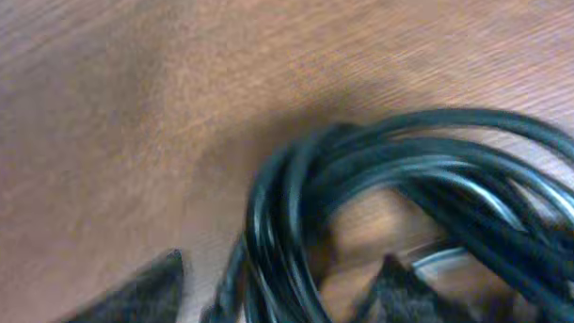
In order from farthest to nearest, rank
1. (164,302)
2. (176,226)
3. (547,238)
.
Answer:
(176,226), (547,238), (164,302)

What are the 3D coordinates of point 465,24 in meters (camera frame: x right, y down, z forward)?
(0.066, -0.051, 0.111)

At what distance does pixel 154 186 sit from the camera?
135 mm

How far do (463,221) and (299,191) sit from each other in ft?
0.188

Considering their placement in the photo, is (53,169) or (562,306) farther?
(53,169)

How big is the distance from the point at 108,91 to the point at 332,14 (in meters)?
0.107

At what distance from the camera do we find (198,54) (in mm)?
133

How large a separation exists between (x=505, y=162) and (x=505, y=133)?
12 mm

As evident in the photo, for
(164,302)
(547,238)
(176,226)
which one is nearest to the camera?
(164,302)

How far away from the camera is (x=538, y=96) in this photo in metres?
0.105

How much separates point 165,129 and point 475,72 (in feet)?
0.415

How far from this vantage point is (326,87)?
0.397 feet

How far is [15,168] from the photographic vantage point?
0.498 ft

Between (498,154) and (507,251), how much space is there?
3.2cm

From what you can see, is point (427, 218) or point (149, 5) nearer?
point (427, 218)

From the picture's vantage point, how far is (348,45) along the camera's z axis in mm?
120

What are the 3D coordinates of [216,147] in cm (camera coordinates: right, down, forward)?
(-3.0, -0.6, 13.0)

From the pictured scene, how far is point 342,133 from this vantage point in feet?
0.369

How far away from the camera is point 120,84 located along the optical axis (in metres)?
0.141

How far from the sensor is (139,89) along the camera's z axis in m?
0.138

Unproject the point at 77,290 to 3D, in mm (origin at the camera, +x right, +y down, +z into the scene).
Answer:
(-98, 60, 142)

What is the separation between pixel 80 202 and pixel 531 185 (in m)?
0.185
